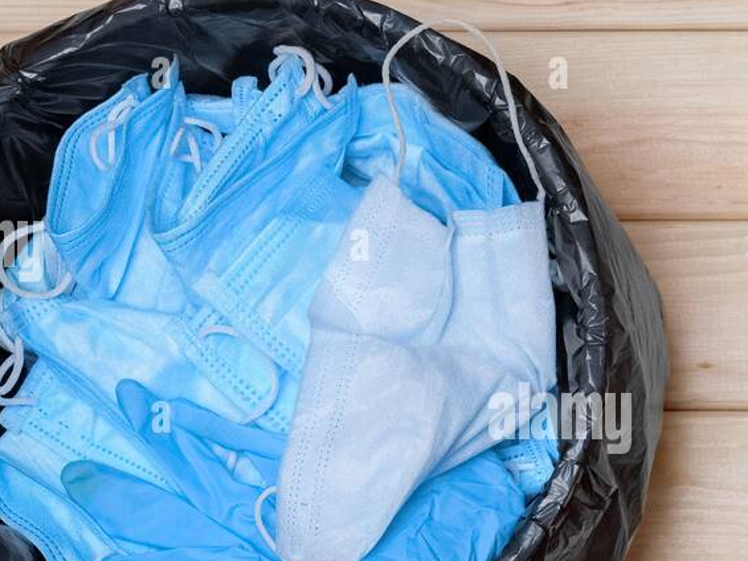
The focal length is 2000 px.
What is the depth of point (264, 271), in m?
0.835
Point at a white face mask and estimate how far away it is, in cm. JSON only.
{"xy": [412, 356], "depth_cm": 78.4}
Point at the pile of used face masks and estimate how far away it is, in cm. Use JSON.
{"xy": [272, 361], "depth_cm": 83.6}
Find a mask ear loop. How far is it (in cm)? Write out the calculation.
Pixel: (502, 86)
Endpoints: (392, 46), (547, 189)
Apparent size = √((547 - 392)² + (189 - 46)²) = 211 px
Actual size ≈ 8.3 cm
Depth = focal length × actual size / apparent size = 2000 × 8.3 / 211 = 78.7 cm
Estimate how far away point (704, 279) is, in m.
0.893
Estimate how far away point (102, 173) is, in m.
0.827
